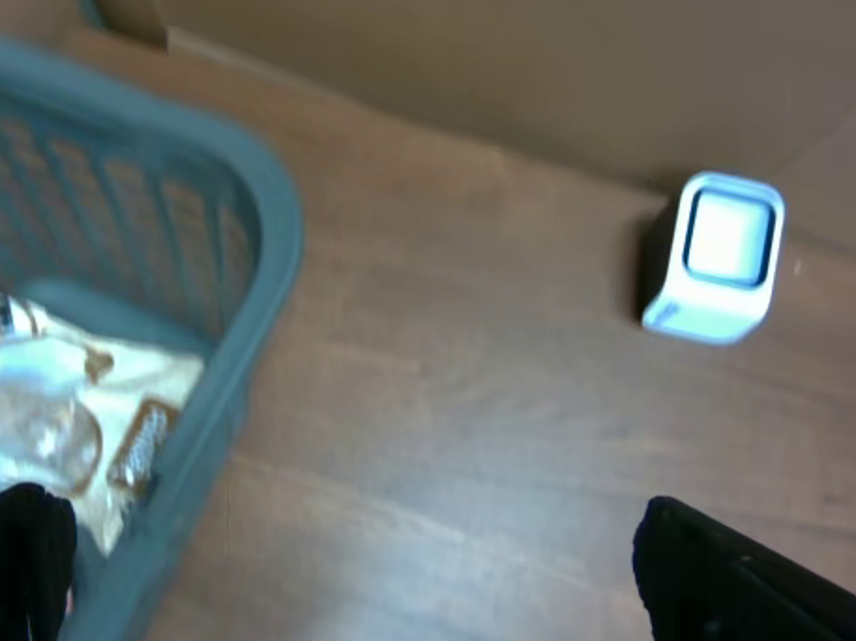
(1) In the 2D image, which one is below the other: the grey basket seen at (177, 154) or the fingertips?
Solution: The fingertips.
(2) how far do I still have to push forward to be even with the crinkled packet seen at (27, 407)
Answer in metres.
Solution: 0.299 metres.
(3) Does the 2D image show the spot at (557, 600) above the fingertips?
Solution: No.
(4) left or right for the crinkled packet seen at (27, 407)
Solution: Left.
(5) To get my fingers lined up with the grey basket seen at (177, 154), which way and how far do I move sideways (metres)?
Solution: 0.081 metres to the left.
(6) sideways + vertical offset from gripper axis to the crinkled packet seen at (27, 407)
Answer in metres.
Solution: 0.237 metres to the left, 0.194 metres down.
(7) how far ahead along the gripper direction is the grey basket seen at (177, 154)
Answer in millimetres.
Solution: 222 millimetres.
